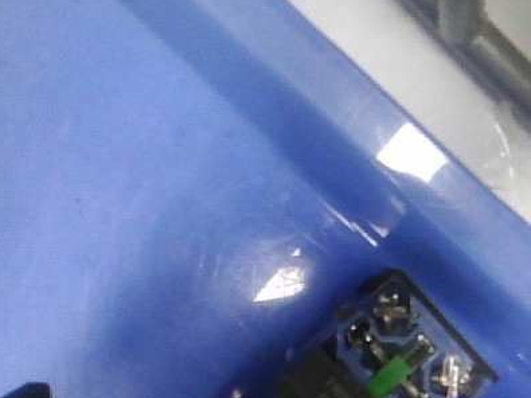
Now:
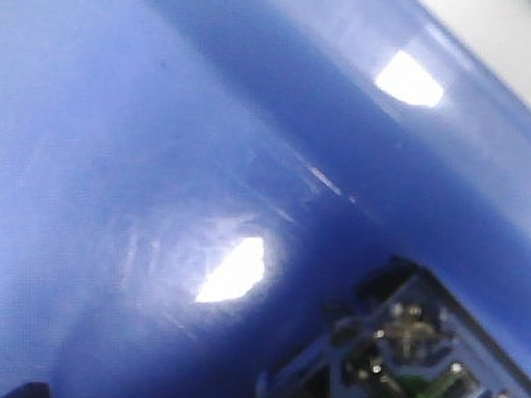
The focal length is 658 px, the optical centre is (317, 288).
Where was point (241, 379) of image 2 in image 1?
[276, 356]
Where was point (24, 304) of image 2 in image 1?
[125, 299]
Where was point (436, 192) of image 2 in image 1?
[410, 223]
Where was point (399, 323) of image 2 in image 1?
[383, 306]
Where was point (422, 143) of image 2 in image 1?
[399, 190]
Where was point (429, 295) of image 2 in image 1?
[404, 287]
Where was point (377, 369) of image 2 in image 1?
[368, 338]
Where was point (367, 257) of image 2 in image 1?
[367, 269]
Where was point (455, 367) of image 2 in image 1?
[420, 337]
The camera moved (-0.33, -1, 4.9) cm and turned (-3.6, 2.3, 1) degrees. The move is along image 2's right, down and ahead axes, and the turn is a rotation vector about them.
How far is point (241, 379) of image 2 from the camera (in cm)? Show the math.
In image 1: (276, 356)
Lens distortion: small
With the camera's turn undone = (276, 356) rotated by (3.6, -2.3, -1) degrees = (250, 316)
Disparity in y = 316 - 379 = -63 px
Pixels from centre = 316 - 288 = 28 px
Depth = (focal length · move down - pixels from centre · move ahead) / disparity = (658 · (-1) - 28 · 4.9) / (-63) = (-658 - 137.2) / (-63) = -795.2 / (-63) = 12.6 cm
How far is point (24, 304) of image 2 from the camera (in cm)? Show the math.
In image 1: (125, 299)
Lens distortion: small
With the camera's turn undone = (125, 299) rotated by (3.6, -2.3, -1) degrees = (96, 261)
Disparity in x = 96 - 24 = 72 px
Pixels from centre = 96 - 317 = -221 px
Depth = (focal length · move right - pixels from centre · move ahead) / disparity = (658 · (-0.33) - (-221) · 4.9) / 72 = (-217.14 - (-1082.9)) / 72 = 865.76 / 72 = 12.0 cm
